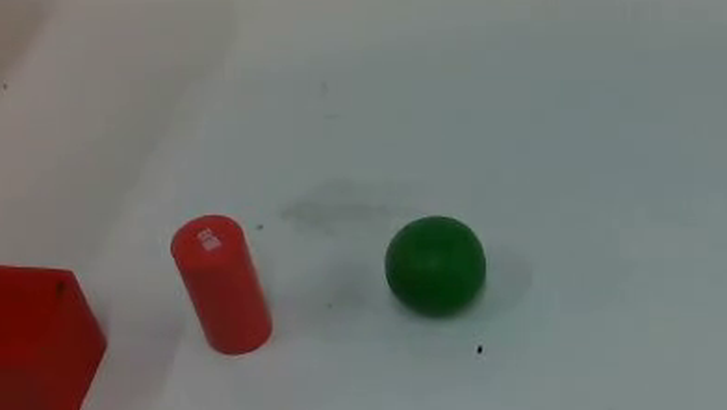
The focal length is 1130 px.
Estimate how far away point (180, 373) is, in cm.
49.2
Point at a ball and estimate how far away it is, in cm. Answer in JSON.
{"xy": [436, 262], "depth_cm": 48.7}
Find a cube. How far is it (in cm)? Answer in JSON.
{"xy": [13, 347], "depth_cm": 44.2}
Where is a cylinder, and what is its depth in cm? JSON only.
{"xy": [221, 284], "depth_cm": 46.4}
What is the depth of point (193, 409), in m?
0.480
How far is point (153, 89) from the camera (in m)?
0.616
